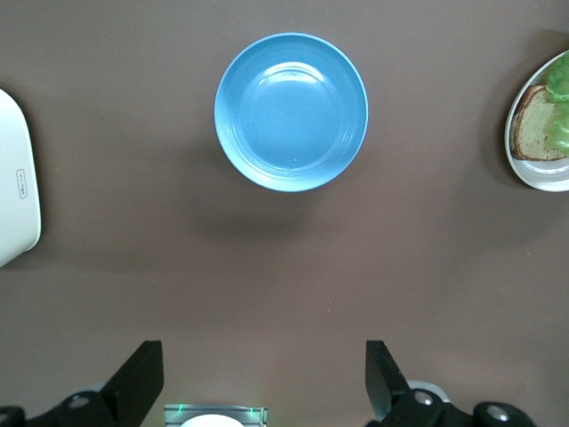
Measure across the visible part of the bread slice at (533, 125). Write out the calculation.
Actual size ≈ 10.2 cm
Opposite edges: (527, 90), (539, 160)
Size in the image = √((539 - 527)² + (160 - 90)²) = 71 px
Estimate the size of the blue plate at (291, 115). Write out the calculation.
Actual size ≈ 19.8 cm
Opposite edges: (291, 33), (291, 190)
Size in the image = 190 - 33 = 157 px
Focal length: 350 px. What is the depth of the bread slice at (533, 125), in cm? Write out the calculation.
Distance from the camera = focal length × actual size / size in the image = 350 × 10.2 / 71 = 50.3 cm
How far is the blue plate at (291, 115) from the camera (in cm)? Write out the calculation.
Distance from the camera = focal length × actual size / size in the image = 350 × 19.8 / 157 = 44.1 cm
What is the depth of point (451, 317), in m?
0.614
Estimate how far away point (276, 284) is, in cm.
56.5
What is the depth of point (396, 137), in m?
0.489
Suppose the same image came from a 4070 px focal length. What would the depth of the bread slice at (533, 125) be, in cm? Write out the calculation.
Distance from the camera = focal length × actual size / size in the image = 4070 × 10.2 / 71 = 584.7 cm
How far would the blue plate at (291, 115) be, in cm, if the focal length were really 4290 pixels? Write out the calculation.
Distance from the camera = focal length × actual size / size in the image = 4290 × 19.8 / 157 = 541.0 cm
